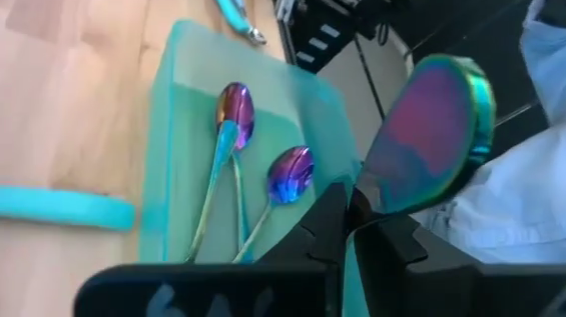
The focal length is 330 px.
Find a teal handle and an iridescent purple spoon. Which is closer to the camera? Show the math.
Teal handle: pixel (63, 207), depth: about 19.2 cm
Iridescent purple spoon: pixel (291, 170), depth: about 30.9 cm
Comparison: 19.2 < 30.9
Closer to the camera: teal handle
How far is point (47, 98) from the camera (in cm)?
22.6
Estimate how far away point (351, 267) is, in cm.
30.4
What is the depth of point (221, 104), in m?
0.31
